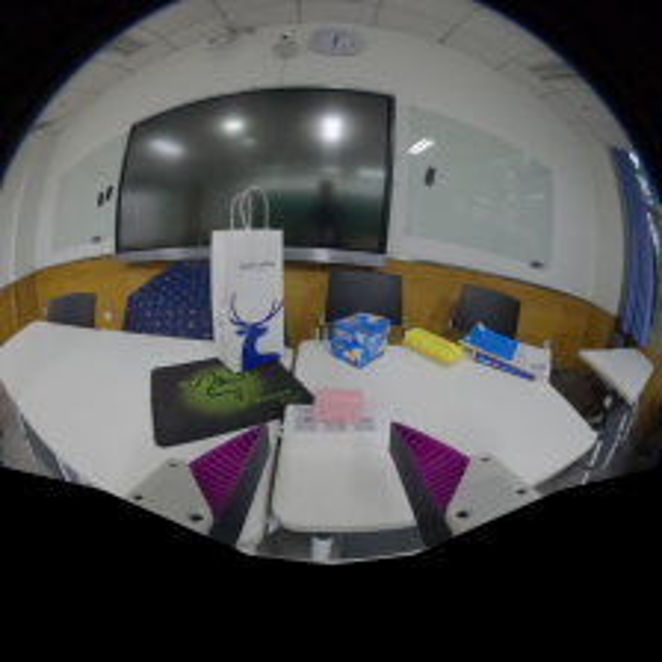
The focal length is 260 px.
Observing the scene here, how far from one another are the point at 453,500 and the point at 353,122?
164.2 centimetres

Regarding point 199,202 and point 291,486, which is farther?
point 199,202

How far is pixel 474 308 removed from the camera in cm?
140.1

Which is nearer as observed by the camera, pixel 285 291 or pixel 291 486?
pixel 291 486

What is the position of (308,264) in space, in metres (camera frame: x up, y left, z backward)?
(0.409, 0.141, -1.577)

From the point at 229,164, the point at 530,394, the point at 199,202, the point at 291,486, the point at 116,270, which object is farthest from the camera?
the point at 116,270

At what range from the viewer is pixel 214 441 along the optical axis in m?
0.329

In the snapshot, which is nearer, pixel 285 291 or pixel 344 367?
pixel 344 367

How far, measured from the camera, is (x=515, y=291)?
1676 mm

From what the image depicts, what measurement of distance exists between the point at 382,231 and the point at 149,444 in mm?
1463

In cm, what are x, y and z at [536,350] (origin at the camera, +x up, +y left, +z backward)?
(-6.7, -68.3, -65.4)

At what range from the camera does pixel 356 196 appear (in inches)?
52.14

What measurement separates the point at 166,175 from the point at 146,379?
1.506 m

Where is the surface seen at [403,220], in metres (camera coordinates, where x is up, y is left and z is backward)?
(0.695, -0.455, -1.491)

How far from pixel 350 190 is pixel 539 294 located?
1819 millimetres

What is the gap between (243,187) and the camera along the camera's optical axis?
4.181ft

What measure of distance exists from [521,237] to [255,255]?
2.014 metres

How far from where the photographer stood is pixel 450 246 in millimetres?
1558

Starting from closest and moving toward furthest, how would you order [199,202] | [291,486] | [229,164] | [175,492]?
[175,492] → [291,486] → [229,164] → [199,202]

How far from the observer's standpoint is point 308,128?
1.133 m

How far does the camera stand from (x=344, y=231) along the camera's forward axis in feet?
4.637

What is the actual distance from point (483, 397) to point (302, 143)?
147.3 centimetres

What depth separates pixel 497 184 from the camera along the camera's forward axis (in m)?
1.342
